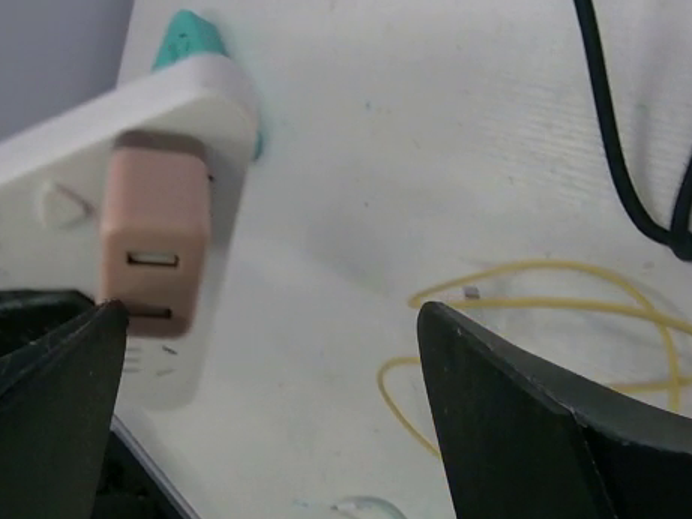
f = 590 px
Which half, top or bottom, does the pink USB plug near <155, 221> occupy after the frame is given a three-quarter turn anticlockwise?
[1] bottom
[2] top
2
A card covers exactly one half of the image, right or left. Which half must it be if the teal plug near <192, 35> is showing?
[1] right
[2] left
1
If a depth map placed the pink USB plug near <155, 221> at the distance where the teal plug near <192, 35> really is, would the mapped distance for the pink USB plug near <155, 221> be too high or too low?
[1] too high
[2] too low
1
